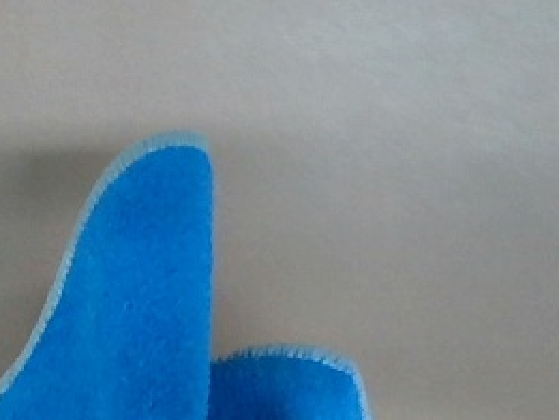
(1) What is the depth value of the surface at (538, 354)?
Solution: The surface at (538, 354) sits about 0.399 m away.
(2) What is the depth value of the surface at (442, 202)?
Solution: The surface at (442, 202) sits about 0.388 m away.
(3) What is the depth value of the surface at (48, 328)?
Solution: The surface at (48, 328) sits about 0.192 m away.
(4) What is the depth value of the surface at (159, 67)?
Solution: The surface at (159, 67) sits about 0.375 m away.
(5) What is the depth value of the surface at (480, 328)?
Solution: The surface at (480, 328) sits about 0.396 m away.
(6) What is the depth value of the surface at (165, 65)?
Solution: The surface at (165, 65) sits about 0.375 m away.
